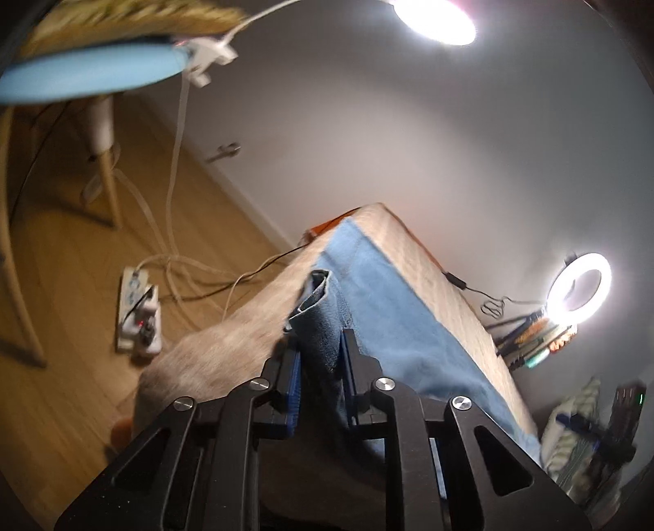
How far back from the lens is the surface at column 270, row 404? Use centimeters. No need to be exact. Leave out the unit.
7
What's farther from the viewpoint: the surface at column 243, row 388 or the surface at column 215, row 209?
surface at column 215, row 209
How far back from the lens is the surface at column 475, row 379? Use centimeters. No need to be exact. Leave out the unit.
25
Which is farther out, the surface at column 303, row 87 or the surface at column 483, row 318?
surface at column 483, row 318
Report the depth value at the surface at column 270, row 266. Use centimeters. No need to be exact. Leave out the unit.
69
